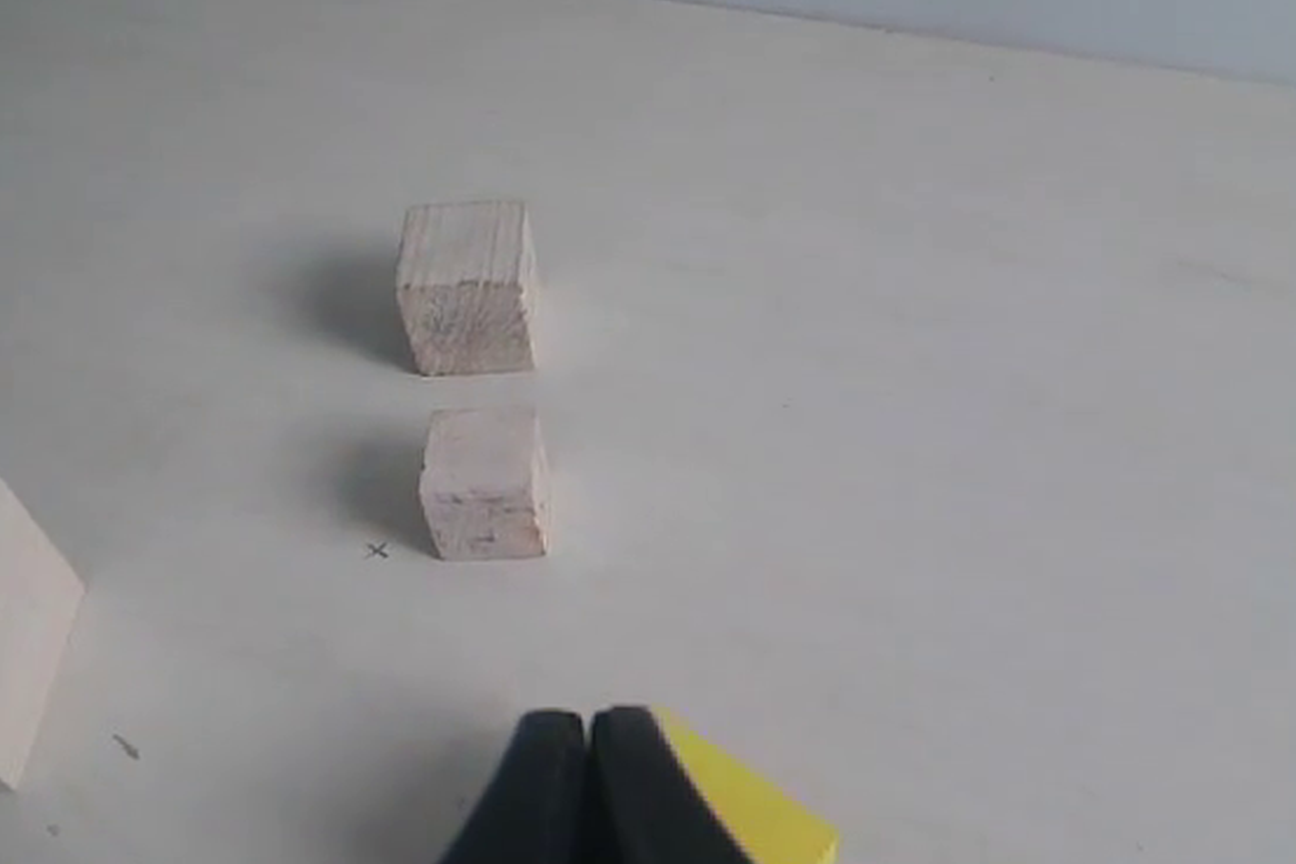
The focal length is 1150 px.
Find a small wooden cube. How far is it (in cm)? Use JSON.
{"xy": [465, 284], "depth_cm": 43.8}
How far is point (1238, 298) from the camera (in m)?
0.456
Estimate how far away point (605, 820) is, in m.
0.095
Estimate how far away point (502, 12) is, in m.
0.644
